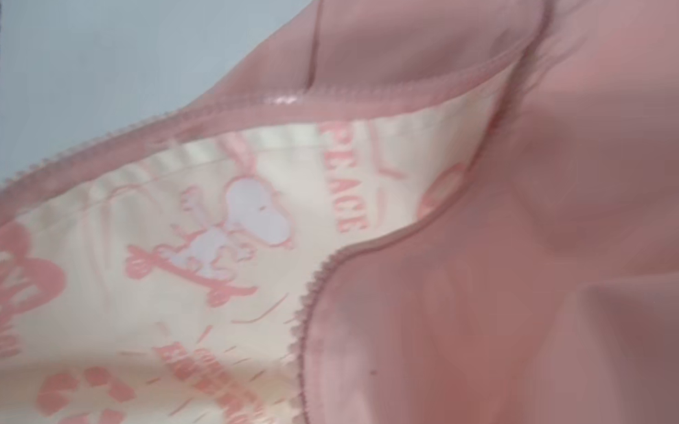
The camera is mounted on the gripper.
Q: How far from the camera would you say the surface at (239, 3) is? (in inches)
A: 15.4 inches.
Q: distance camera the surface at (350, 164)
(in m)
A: 0.143 meters.
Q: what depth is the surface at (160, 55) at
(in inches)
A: 17.8 inches.
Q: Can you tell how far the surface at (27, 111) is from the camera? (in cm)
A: 61.1 centimeters.
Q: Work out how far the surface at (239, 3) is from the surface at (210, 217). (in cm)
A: 28.6 centimeters.
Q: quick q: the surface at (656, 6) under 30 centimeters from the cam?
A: Yep.
